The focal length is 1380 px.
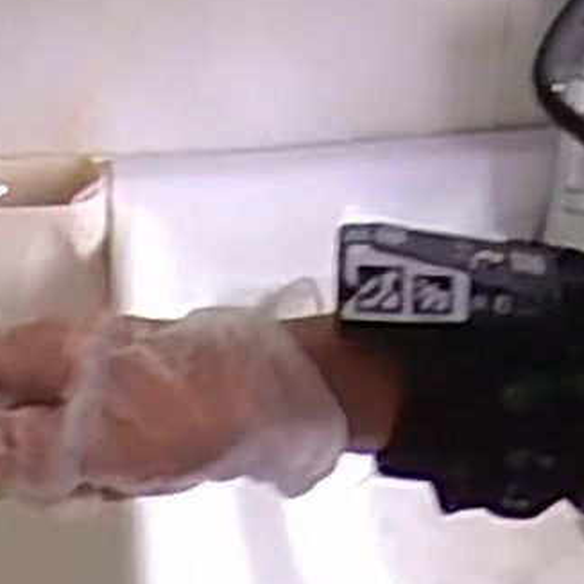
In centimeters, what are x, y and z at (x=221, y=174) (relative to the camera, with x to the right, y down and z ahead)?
(-4.6, -7.7, 90.2)

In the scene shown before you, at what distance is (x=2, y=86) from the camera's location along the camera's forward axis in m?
0.858

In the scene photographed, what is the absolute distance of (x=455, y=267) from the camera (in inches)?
16.38

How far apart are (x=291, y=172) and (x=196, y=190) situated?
6.3 centimetres

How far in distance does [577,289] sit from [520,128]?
1.657 ft

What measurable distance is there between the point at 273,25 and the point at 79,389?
43.0cm

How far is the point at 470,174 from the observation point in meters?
0.927

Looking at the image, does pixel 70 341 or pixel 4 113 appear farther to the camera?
pixel 4 113

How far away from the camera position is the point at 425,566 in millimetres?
789

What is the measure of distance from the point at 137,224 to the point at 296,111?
12.5 cm

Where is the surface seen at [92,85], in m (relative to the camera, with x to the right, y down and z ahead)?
(-0.122, -0.127, 0.850)

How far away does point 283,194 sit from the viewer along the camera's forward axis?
35.78 inches

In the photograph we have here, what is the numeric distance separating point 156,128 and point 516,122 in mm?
237

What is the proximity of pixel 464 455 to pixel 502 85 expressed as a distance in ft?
1.573

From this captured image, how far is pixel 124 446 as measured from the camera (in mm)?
426

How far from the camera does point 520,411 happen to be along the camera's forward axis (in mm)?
430

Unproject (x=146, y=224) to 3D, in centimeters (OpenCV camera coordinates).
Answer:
(-9.3, -4.3, 88.7)

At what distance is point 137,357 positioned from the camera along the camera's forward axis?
43.6cm

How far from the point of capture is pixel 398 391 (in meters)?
0.434

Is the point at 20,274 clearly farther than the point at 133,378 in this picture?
Yes

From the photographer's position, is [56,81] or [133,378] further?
[56,81]
